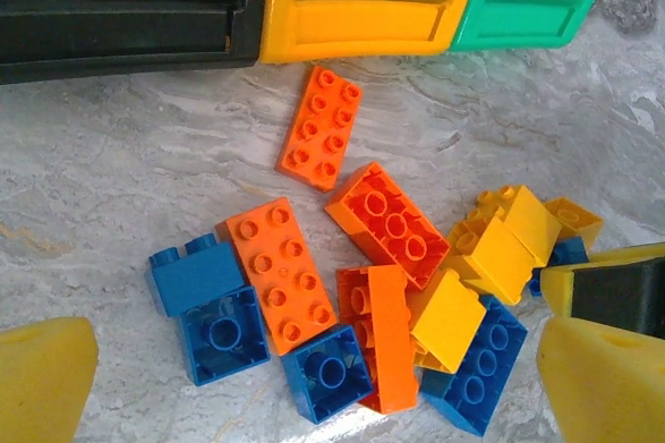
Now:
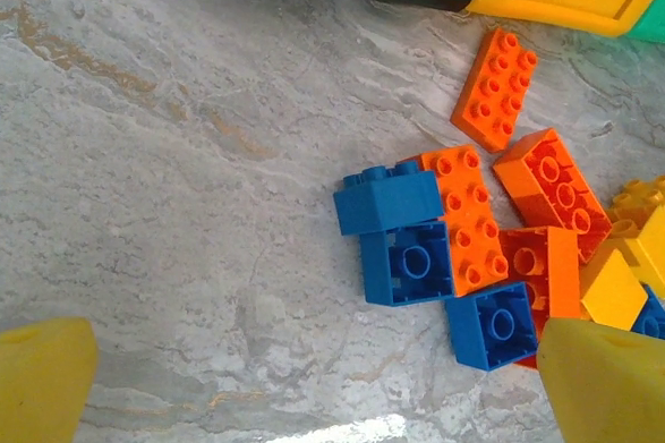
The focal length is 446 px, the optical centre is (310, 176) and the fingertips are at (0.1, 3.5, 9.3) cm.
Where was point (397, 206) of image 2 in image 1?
[183, 290]
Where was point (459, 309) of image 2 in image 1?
[287, 366]
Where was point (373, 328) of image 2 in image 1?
[204, 398]
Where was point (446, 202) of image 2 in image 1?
[254, 265]
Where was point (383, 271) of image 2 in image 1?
[187, 351]
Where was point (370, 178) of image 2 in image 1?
[160, 262]
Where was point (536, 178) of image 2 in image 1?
[359, 217]
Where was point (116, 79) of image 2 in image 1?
out of view
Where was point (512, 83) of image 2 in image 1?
[335, 120]
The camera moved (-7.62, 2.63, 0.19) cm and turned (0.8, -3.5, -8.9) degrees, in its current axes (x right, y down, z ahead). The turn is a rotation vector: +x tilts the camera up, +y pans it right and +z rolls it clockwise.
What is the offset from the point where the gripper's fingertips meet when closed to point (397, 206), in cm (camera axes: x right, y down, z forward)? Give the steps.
In image 1: (183, 290)
Lens distortion: small
Without the rotation = (183, 290) rotated by (-0.8, 3.5, 8.9) degrees = (195, 276)
Shift in x = 195 − 397 = -202 px
Pixels from centre = 195 − 310 = -115 px
Depth = (focal length × move right − pixels from centre × move ahead) / shift = (446 × (-7.62) − (-115) × 0.19) / (-202) = (-3398.52 − (-21.85)) / (-202) = -3376.67 / (-202) = 16.7 cm
Right of the camera = (x − centre x) × depth / focal length = (397 − 310) × 16.7 / 446 = 3.3 cm
Down from the camera = (y − centre y) × depth / focal length = (206 − 176) × 16.7 / 446 = 1.1 cm
Offset = (right, down, depth) − fingertips = (3.3, 1.1, 16.7) − (0.1, 3.5, 9.3) = (3.2, -2.4, 7.4) cm
Would closing now pinch that exact spot? no
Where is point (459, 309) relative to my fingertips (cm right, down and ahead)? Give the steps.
In image 1: (287, 366)
Lens distortion: small
Without the rotation = (287, 366) rotated by (-0.8, 3.5, 8.9) degrees = (284, 369)
Shift in x = 284 − 459 = -175 px
Pixels from centre = 284 − 310 = -26 px
Depth = (focal length × move right − pixels from centre × move ahead) / shift = (446 × (-7.62) − (-26) × 0.19) / (-175) = (-3398.52 − (-4.94)) / (-175) = -3393.58 / (-175) = 19.4 cm
Right of the camera = (x − centre x) × depth / focal length = (459 − 310) × 19.4 / 446 = 6.5 cm
Down from the camera = (y − centre y) × depth / focal length = (309 − 176) × 19.4 / 446 = 5.8 cm
Offset = (right, down, depth) − fingertips = (6.5, 5.8, 19.4) − (0.1, 3.5, 9.3) = (6.4, 2.3, 10.1) cm
Would closing now pinch that exact spot? no
